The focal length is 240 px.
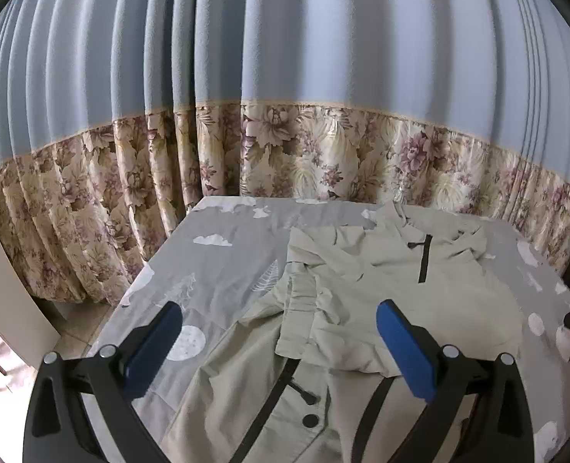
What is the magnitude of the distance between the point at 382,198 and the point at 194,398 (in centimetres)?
73.0

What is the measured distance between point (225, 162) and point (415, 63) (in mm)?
613

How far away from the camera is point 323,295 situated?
0.26 m

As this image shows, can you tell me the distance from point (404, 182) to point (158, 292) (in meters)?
0.69

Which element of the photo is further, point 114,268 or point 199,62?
point 114,268

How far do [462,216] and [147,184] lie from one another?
3.191ft

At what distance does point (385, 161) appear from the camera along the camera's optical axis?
66.0 cm

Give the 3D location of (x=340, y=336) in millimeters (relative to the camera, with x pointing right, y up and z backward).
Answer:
(59, -109, -225)

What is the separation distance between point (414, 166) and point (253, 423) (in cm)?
70.2

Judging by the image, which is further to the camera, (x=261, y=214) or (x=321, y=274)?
(x=261, y=214)

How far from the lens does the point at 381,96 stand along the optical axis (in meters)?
0.54

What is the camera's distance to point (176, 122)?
527 mm

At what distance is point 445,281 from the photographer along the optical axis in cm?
30.9

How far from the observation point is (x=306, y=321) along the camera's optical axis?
0.791 feet

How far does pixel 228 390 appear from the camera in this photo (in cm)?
18.0

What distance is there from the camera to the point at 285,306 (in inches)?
10.33

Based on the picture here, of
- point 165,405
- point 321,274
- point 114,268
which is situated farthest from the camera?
point 114,268

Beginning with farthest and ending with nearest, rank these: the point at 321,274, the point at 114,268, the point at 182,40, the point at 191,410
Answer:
the point at 114,268 → the point at 182,40 → the point at 321,274 → the point at 191,410

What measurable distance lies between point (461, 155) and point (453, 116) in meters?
0.13

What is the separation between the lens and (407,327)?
8.1cm

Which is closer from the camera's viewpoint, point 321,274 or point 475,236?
point 321,274

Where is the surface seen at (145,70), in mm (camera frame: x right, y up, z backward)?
(-358, 423, -430)

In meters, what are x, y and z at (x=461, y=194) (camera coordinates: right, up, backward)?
(0.600, 0.124, -0.633)
